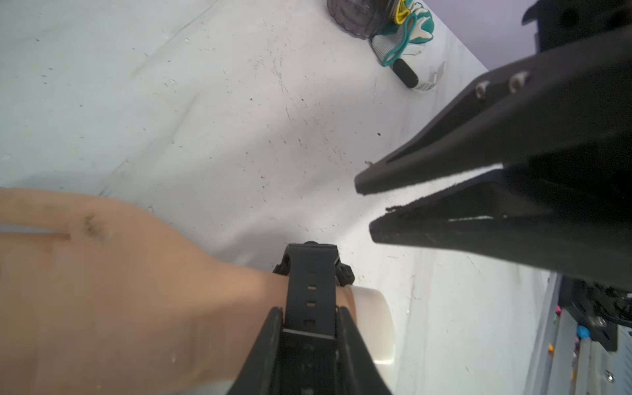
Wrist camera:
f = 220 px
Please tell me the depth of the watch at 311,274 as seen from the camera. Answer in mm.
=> About 102 mm.
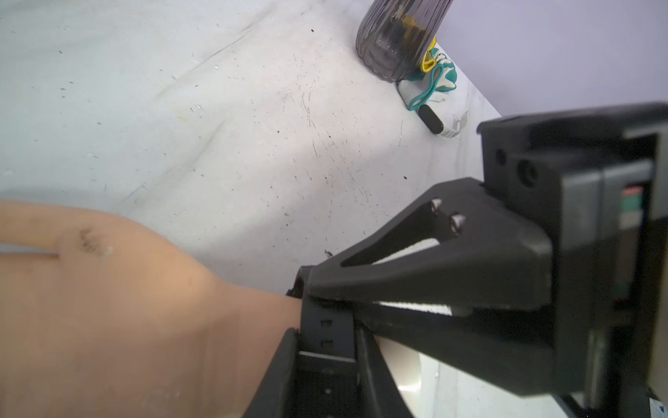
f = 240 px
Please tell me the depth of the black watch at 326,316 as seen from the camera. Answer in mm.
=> About 95 mm.
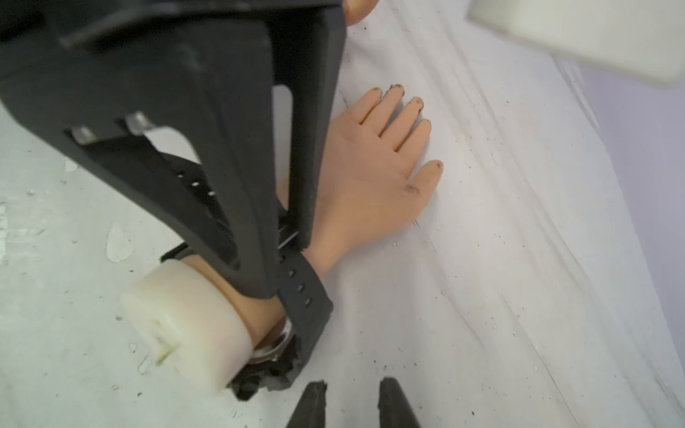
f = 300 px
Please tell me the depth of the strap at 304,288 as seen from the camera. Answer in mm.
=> About 116 mm.
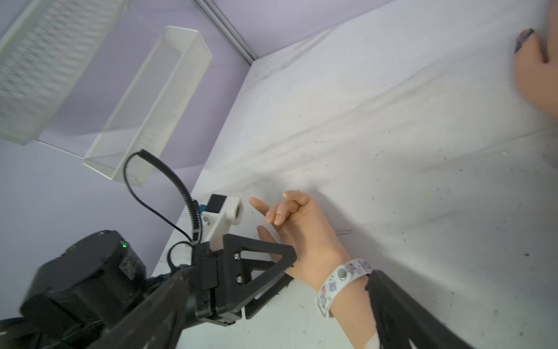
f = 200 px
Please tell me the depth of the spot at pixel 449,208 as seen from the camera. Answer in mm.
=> About 191 mm.
